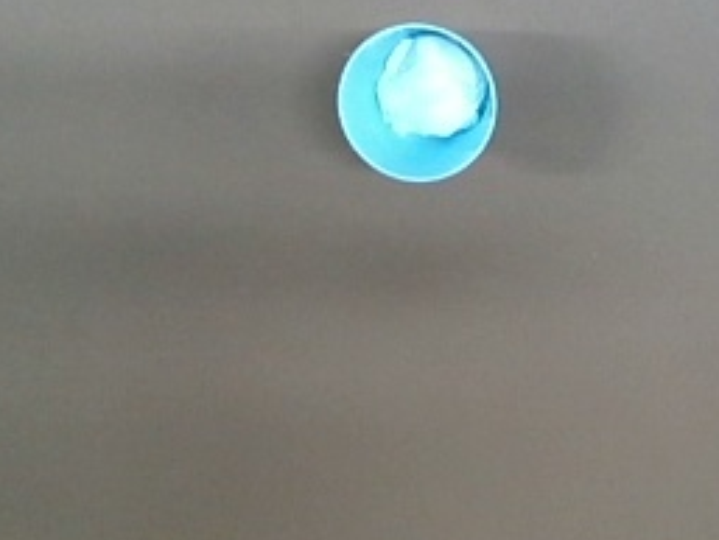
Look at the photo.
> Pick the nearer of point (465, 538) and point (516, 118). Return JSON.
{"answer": "point (516, 118)"}
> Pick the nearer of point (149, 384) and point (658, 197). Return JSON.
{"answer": "point (658, 197)"}
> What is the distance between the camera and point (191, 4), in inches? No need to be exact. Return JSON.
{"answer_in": 24}
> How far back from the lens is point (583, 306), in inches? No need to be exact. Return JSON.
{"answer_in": 24}
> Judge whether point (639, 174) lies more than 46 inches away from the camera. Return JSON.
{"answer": false}
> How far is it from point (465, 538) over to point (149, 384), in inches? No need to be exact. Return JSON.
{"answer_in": 8}
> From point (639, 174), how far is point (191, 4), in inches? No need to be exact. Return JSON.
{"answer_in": 10}
